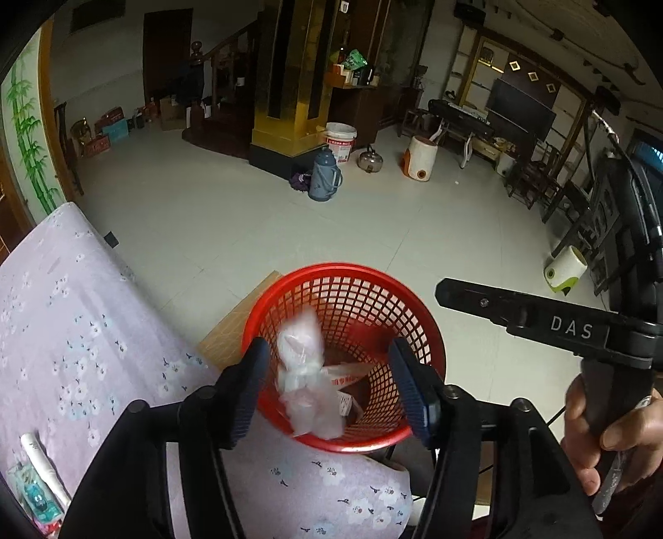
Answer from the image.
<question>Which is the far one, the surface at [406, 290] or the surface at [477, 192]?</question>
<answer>The surface at [477, 192]</answer>
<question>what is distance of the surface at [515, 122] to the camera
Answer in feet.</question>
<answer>10.1 feet</answer>
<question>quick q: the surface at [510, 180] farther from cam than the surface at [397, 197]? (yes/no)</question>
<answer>Yes</answer>
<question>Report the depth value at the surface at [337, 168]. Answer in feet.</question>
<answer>5.3 feet</answer>
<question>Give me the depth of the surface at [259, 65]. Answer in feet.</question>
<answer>4.4 feet</answer>
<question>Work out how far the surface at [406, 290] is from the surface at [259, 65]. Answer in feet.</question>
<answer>6.4 feet</answer>
